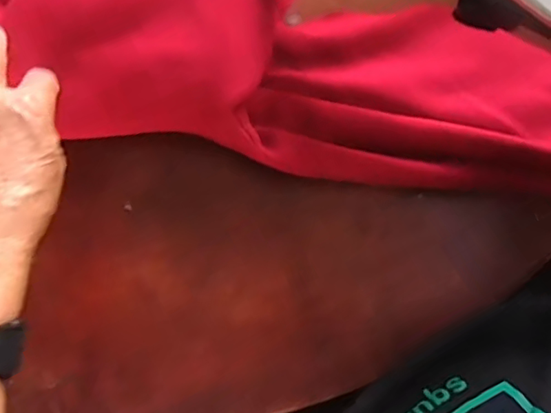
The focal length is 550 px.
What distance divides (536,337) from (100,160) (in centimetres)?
29.1

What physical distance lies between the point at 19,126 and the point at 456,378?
0.272 metres

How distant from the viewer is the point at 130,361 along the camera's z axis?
35.9cm

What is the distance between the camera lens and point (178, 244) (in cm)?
37.6

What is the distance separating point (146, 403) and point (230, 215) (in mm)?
128

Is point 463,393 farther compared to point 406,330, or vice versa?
point 406,330

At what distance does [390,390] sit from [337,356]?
4.3 cm

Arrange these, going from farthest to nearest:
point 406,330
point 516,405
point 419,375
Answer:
point 406,330, point 419,375, point 516,405

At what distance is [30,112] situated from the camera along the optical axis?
0.980 feet

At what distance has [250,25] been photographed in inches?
14.43

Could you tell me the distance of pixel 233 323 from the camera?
0.366m

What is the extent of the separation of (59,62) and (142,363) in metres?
0.203

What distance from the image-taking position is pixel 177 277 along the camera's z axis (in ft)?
1.218

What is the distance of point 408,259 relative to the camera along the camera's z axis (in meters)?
0.373

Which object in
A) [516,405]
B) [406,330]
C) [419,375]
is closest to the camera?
[516,405]

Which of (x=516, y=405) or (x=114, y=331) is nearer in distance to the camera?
(x=516, y=405)

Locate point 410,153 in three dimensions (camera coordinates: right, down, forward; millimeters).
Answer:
(92, -36, 370)

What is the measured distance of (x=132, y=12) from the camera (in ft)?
1.213

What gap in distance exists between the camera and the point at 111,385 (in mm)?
356

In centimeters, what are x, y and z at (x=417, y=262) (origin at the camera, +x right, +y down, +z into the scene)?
(9.6, 3.7, 37.1)

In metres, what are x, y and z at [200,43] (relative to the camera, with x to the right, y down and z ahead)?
(-0.050, -0.110, 0.361)

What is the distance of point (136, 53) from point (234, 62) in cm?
6.7
